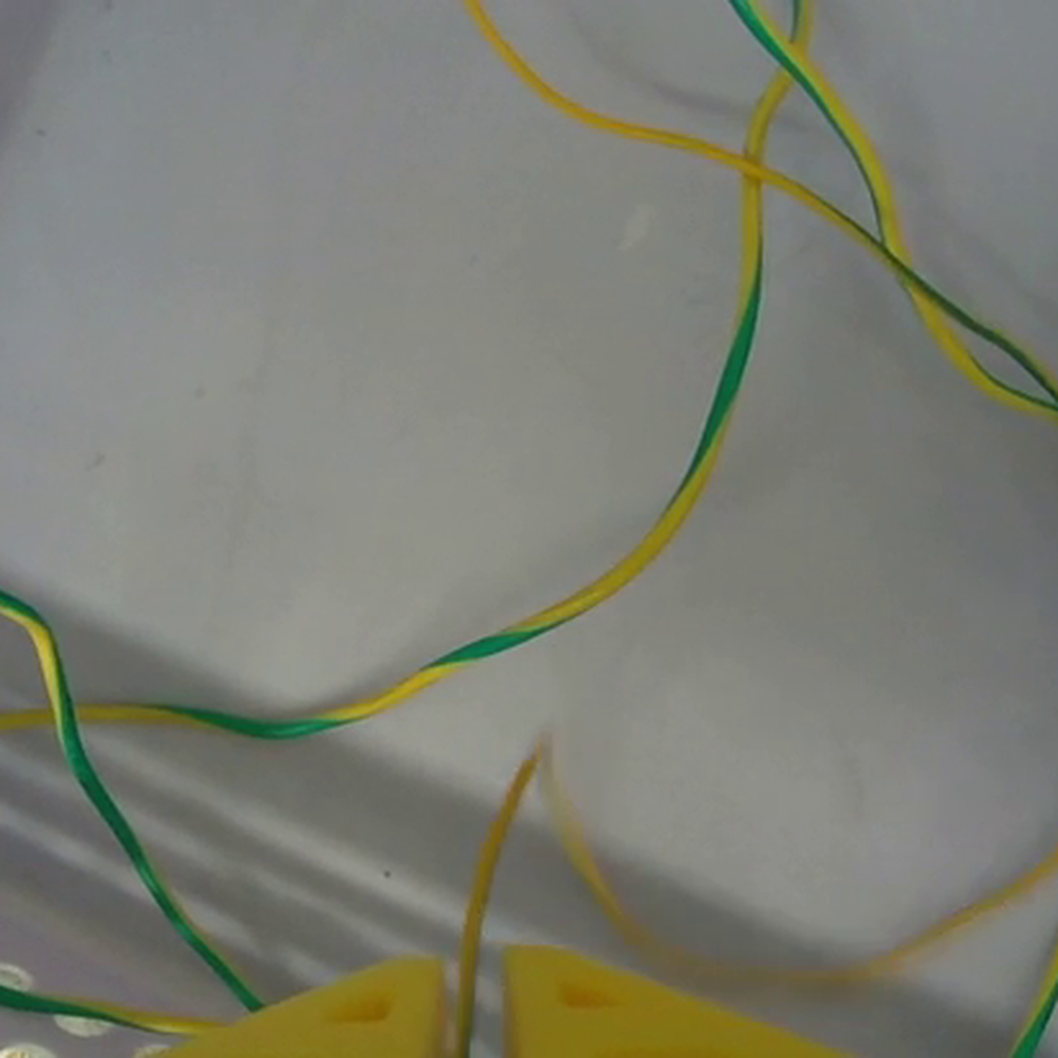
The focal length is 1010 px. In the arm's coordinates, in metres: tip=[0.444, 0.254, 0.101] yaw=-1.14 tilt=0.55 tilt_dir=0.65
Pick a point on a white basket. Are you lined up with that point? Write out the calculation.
White basket: pixel (268, 345)
Going straight down, the gripper lands at: (533, 866)
Error right in the image ≈ -0.045 m
Error up in the image ≈ 0.092 m
Image right, in the arm's axes = (cos(yaw), sin(yaw)) = (cos(-1.14), sin(-1.14)) = (0.418, -0.909)
Image up, in the arm's axes = (-sin(yaw), cos(yaw)) = (0.909, 0.418)
Move = error right × image right + error up × image up = -0.045 × (0.418, -0.909) + 0.092 × (0.909, 0.418) = (0.065, 0.079) m
Goal = tip + move = (0.444, 0.254) + (0.065, 0.079) = (0.509, 0.333) m
Distance to move = √(0.065² + 0.079²) = 0.102 m
Lined up (within 0.02 m)? 0.102 ≥ 0.02, so no
